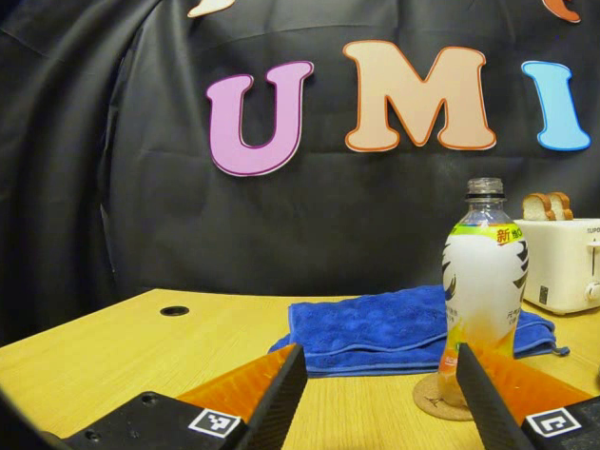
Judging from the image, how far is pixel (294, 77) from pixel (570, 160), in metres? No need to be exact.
0.82
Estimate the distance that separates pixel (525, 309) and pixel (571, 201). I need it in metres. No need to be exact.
0.44
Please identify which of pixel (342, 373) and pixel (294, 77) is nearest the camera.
pixel (342, 373)
